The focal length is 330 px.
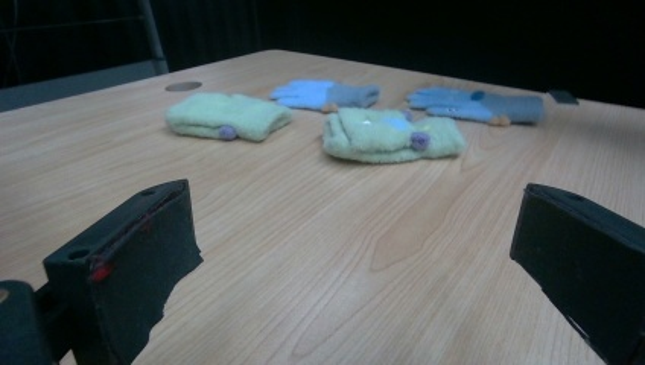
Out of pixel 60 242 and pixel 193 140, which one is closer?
pixel 60 242

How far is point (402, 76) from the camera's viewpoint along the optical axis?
0.474m

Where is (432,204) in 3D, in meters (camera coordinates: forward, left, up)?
(0.220, -0.073, -0.014)

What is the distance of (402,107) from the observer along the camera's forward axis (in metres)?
0.372

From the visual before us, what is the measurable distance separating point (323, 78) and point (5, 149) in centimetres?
36.3

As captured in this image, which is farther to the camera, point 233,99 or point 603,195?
point 233,99

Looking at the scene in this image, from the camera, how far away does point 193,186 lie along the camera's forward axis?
0.804ft

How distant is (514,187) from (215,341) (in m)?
0.215

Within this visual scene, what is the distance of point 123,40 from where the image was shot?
1.574 metres

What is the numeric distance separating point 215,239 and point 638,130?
0.388m

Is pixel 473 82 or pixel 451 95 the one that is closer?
pixel 451 95

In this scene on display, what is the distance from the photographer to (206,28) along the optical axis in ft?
6.152

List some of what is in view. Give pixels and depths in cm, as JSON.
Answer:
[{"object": "green gloves", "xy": [393, 134], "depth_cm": 26.2}]

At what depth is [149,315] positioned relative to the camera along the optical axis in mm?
71

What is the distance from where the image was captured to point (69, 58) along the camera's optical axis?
1450mm

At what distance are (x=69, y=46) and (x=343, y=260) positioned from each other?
71.07 inches

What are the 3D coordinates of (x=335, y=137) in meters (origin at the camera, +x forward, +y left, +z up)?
(0.262, -0.010, 0.036)

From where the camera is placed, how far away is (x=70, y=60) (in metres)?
1.454
